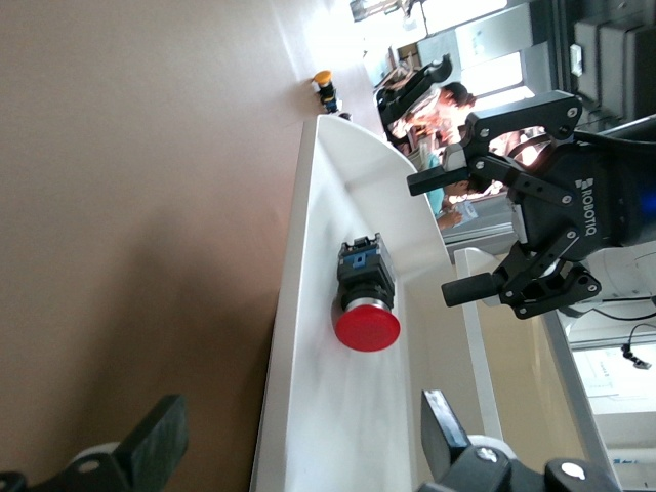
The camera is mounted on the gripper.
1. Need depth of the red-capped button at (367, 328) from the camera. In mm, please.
233 mm
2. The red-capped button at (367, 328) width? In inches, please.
1.5 in
